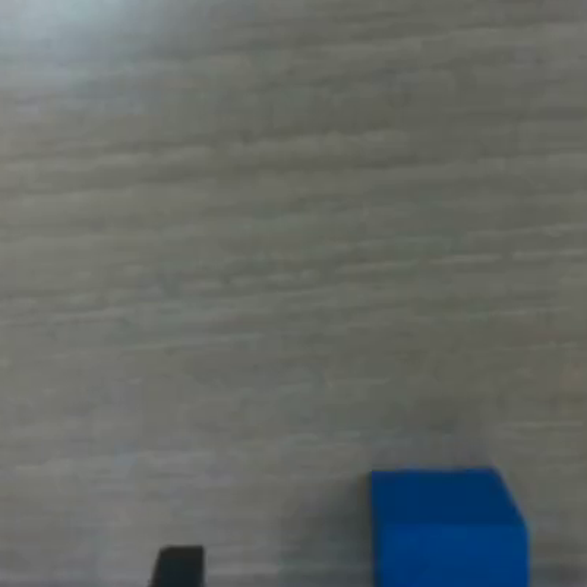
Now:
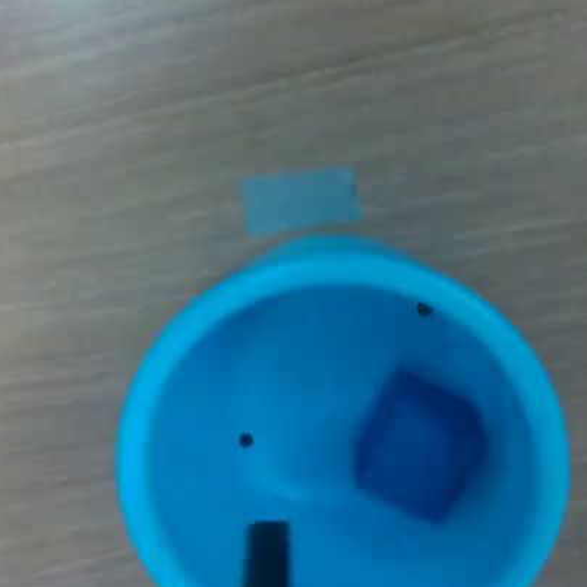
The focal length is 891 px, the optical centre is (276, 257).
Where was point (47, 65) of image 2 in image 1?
out of view
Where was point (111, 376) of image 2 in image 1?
out of view
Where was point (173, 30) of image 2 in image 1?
out of view
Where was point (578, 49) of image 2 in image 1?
[54, 347]
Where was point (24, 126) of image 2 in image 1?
out of view
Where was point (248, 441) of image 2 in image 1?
out of view
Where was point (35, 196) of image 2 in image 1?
out of view
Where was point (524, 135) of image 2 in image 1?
out of view
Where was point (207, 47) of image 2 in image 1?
out of view
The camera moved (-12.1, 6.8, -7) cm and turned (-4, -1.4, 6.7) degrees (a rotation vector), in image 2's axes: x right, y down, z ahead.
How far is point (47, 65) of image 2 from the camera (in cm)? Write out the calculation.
Match in image 1: out of view, so can't triangulate
Depth by eye ~ 25.5 cm
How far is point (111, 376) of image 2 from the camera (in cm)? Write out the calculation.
Match in image 1: out of view, so can't triangulate
Depth by eye ~ 27.4 cm
